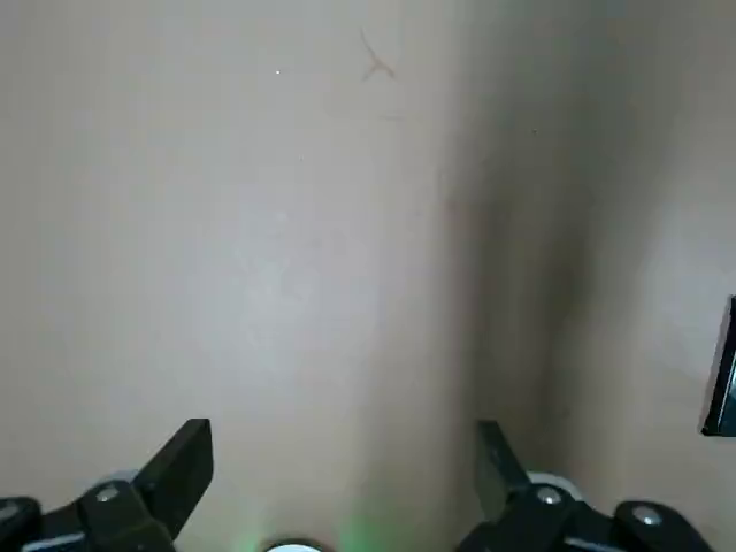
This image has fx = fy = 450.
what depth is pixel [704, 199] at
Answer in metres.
0.580

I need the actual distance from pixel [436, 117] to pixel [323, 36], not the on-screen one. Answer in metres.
0.171

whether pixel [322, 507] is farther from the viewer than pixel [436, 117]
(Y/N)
Y.

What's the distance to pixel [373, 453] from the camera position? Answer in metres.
0.664

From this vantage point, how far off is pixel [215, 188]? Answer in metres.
0.587

